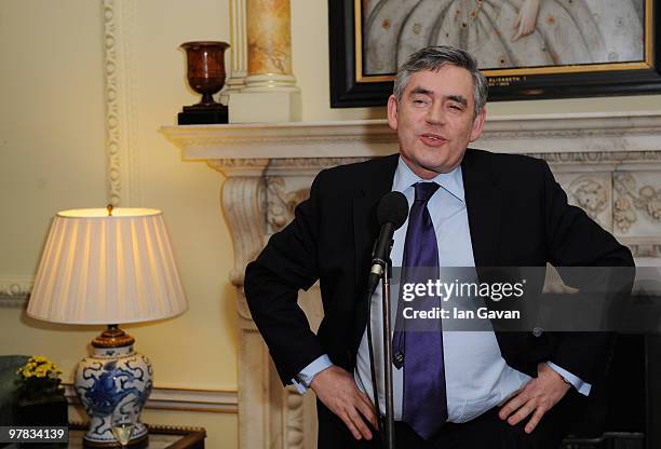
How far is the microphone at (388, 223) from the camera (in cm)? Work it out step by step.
Edge pixels: (402, 193), (369, 291)
Physical size across the view ≈ 17.8 cm
Size in the image = √((402 - 369)² + (291 - 193)²) = 103 px
Focal length ≈ 940 px
Distance from the camera = focal length × physical size / size in the image = 940 × 17.8 / 103 = 162.4 cm
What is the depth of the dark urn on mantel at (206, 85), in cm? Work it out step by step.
Edge pixels: (204, 40), (202, 124)
Physical size across the view ≈ 27.9 cm
Size in the image = √((204 - 202)² + (124 - 40)²) = 84 px
Distance from the camera = focal length × physical size / size in the image = 940 × 27.9 / 84 = 312.2 cm
